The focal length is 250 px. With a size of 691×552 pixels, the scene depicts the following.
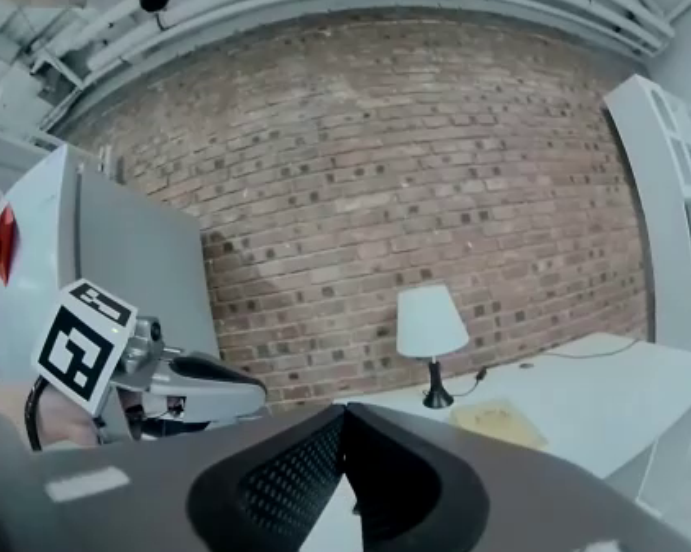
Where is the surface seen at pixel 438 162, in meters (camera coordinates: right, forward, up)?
(0.352, 0.869, 0.434)

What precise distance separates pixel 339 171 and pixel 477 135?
1.931 feet

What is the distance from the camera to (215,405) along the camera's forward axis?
16.8 centimetres

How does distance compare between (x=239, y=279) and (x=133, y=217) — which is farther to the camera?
(x=239, y=279)

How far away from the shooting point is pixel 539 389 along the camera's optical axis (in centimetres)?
59.1

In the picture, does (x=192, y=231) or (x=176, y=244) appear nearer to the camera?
(x=176, y=244)

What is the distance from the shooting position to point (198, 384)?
16.7 centimetres

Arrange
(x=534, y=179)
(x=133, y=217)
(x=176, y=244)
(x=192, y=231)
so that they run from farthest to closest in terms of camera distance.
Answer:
(x=534, y=179) → (x=192, y=231) → (x=176, y=244) → (x=133, y=217)

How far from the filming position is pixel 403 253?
34.09 inches

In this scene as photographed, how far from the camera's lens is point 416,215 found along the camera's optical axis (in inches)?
34.16

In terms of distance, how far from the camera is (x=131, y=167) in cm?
92.1

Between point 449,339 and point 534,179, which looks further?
point 534,179

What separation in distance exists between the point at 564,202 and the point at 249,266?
4.383ft

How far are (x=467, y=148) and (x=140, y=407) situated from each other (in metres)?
1.143

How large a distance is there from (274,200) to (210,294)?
435 millimetres

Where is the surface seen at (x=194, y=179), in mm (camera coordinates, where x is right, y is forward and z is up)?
(-629, 904, 405)

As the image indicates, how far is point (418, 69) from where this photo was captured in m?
0.878

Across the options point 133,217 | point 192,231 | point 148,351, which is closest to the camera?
point 148,351

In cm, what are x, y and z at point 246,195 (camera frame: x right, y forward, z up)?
(-38.0, 89.3, 31.0)

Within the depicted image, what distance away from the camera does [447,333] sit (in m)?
0.612

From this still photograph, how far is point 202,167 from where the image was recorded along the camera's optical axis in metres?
0.903

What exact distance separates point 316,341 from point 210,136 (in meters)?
0.957

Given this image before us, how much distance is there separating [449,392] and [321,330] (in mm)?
490
